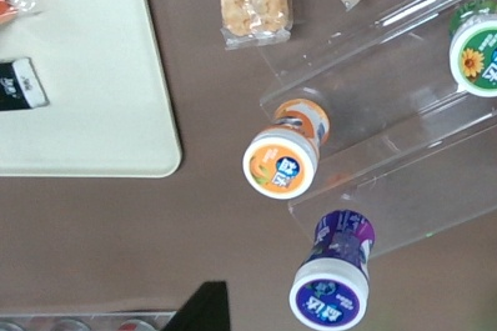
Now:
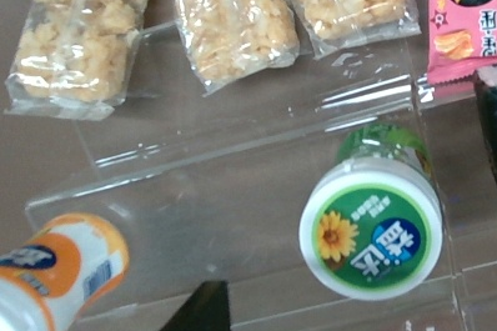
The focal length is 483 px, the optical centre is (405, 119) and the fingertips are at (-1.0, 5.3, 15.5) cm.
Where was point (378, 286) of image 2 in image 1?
out of view
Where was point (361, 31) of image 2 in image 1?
out of view
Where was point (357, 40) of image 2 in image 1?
out of view
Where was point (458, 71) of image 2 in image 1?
out of view
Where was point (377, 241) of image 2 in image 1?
[495, 60]
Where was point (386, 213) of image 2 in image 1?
out of view
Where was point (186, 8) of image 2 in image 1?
out of view
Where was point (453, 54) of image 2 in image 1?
out of view
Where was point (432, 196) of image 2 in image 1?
out of view
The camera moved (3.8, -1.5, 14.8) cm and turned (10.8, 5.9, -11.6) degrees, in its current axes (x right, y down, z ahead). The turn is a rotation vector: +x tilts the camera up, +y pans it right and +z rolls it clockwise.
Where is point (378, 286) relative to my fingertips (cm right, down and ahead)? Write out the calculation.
In image 1: out of view, so can't triangulate
Depth ~ 18.7 cm
Right of the camera = (x - centre x) * depth / focal length = (378 - 405) * 18.7 / 483 = -1.0 cm
Down from the camera = (y - centre y) * depth / focal length = (286 - 119) * 18.7 / 483 = 6.5 cm
From the fingertips = (right, down, depth) - fingertips = (-1.0, 6.5, 18.7) - (-1.0, 5.3, 15.5) = (0.0, 1.2, 3.2) cm
Is that point where the fingertips would close? no
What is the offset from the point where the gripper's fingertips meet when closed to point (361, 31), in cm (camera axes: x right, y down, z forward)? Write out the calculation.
In image 1: out of view, so can't triangulate
Depth ~ 28.0 cm
Right of the camera = (x - centre x) * depth / focal length = (361 - 405) * 28.0 / 483 = -2.6 cm
Down from the camera = (y - centre y) * depth / focal length = (31 - 119) * 28.0 / 483 = -5.1 cm
From the fingertips = (right, down, depth) - fingertips = (-2.6, -5.1, 28.0) - (-1.0, 5.3, 15.5) = (-1.6, -10.4, 12.5) cm
Is that point where the fingertips would close? no
